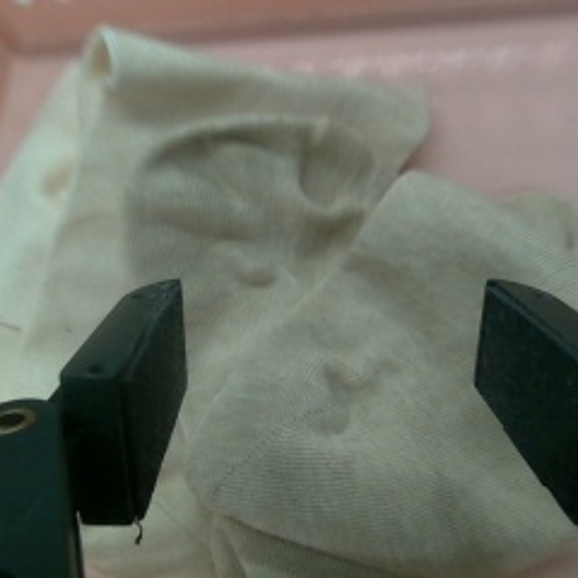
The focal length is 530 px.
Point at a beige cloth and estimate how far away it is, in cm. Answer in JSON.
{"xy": [203, 169], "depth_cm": 13.3}
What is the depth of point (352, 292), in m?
0.12
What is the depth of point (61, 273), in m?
0.13
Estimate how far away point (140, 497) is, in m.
0.07
